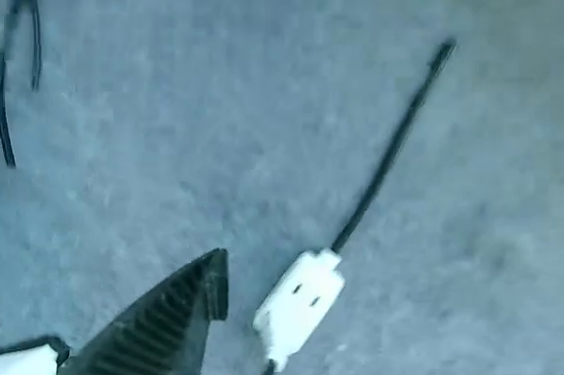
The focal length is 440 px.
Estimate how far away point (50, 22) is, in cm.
25.0
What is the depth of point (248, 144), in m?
0.250
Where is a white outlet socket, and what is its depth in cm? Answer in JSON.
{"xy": [299, 302], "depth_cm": 23.5}
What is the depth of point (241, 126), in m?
0.249
